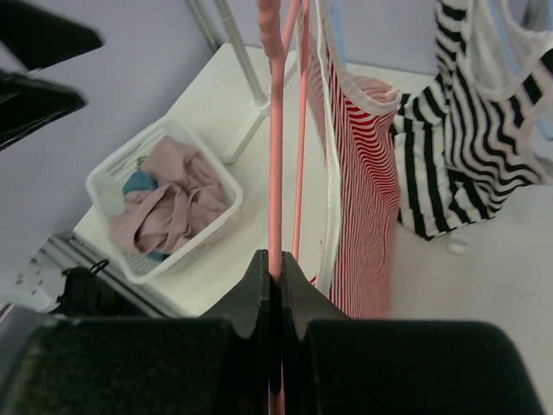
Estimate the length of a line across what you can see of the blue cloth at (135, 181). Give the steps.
Real size ≈ 5.9 cm
Endpoints: (125, 183), (153, 178)
Apparent size = √((153 - 125)² + (183 - 178)²) = 28 px
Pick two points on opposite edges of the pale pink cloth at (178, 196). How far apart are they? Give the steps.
Real size ≈ 22.9 cm
Endpoints: (146, 254), (202, 154)
Apparent size = √((202 - 146)² + (254 - 154)²) = 115 px
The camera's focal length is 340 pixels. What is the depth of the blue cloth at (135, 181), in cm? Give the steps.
Depth = focal length · real size / apparent size = 340 · 5.9 / 28 = 71.6 cm
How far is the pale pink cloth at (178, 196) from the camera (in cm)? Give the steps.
Depth = focal length · real size / apparent size = 340 · 22.9 / 115 = 67.7 cm
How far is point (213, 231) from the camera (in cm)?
60.4
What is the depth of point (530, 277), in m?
0.522
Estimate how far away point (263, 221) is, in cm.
70.5
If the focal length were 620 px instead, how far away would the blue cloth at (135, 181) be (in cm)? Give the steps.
Depth = focal length · real size / apparent size = 620 · 5.9 / 28 = 130.6 cm
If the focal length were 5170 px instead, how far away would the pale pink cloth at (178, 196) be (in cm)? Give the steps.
Depth = focal length · real size / apparent size = 5170 · 22.9 / 115 = 1029.5 cm
